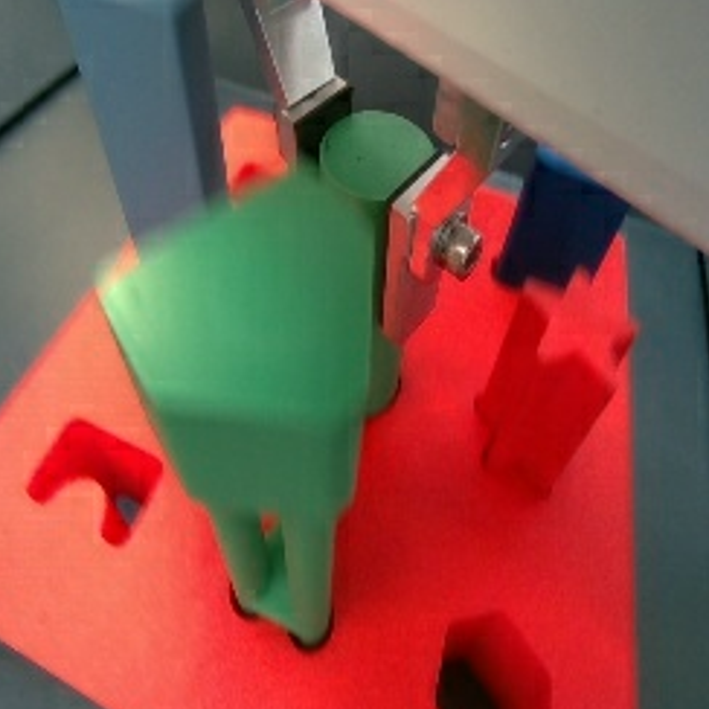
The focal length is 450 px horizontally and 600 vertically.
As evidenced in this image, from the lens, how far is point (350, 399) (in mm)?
60

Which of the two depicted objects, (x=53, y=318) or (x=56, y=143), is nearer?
(x=53, y=318)

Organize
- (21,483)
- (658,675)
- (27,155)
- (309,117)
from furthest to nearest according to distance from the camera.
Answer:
1. (27,155)
2. (658,675)
3. (21,483)
4. (309,117)

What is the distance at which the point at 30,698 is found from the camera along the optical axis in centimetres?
16.7

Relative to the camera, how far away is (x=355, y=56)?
34.2 centimetres

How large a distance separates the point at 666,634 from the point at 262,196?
0.717 feet

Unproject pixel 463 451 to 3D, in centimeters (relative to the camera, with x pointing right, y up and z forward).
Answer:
(4.1, -2.8, 17.4)

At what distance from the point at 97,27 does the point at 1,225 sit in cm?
22.6

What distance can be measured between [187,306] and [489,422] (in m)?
0.137

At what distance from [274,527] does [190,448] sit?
0.088 meters

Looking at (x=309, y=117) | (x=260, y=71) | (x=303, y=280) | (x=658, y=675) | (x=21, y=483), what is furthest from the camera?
(x=260, y=71)

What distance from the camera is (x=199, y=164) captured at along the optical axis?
14.1 cm

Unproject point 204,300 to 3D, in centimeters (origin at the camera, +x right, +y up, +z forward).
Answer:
(-2.2, 0.6, 6.6)

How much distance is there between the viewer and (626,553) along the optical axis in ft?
0.521

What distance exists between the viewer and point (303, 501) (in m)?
0.073

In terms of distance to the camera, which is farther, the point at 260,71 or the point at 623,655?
the point at 260,71

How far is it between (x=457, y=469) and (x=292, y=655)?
0.076 m

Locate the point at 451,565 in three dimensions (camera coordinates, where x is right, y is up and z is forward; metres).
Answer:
(0.033, -0.053, 0.153)

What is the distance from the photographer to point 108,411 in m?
0.171

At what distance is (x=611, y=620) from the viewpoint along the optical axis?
147 mm

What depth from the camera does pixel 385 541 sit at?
0.155 metres

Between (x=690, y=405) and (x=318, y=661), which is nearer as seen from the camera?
(x=318, y=661)

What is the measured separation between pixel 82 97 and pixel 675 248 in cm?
45.9
